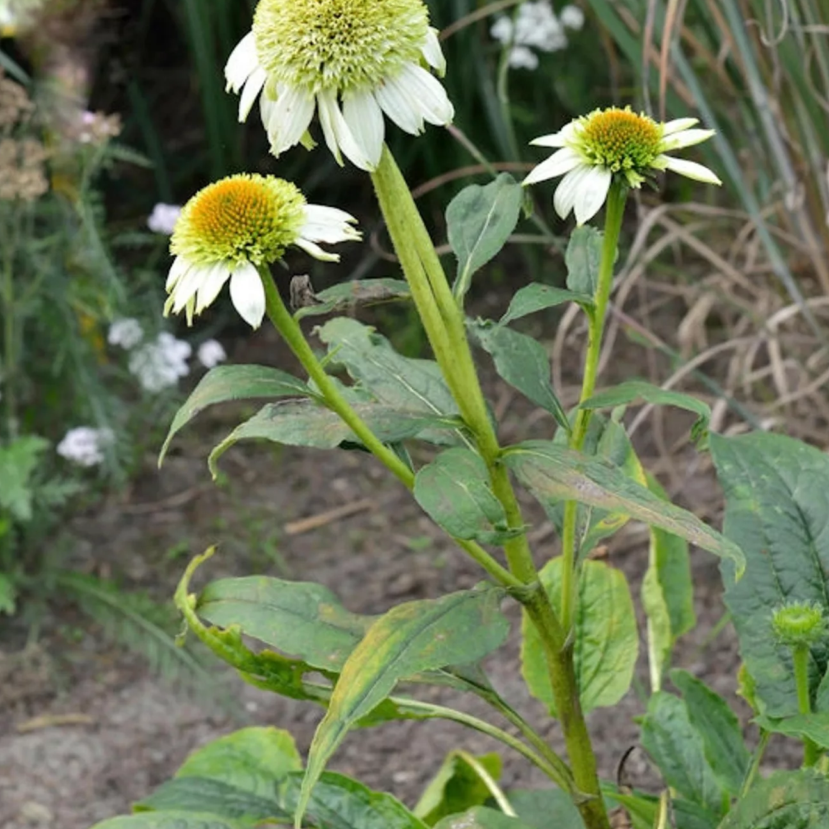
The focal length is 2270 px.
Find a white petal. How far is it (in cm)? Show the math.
Position in the image: (365, 123)
Edge pixels: (356, 92), (376, 168)
Span in the image = sqrt((376 - 356)^2 + (168 - 92)^2) = 79 px
Physical span ≈ 2.1 cm
Depth = focal length * physical span / span in the image = 2270 * 2.1 / 79 = 60.3 cm
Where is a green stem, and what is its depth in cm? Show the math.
Position in the image: (587, 390)
Edge pixels: (564, 628), (618, 182)
Span in the image = sqrt((618 - 564)^2 + (628 - 182)^2) = 449 px
Physical span ≈ 13.7 cm
Depth = focal length * physical span / span in the image = 2270 * 13.7 / 449 = 69.3 cm
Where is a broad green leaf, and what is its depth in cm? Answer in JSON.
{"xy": [817, 565], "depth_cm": 79.5}
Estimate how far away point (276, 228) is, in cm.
63.2
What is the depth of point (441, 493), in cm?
64.1
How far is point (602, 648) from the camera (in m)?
0.843
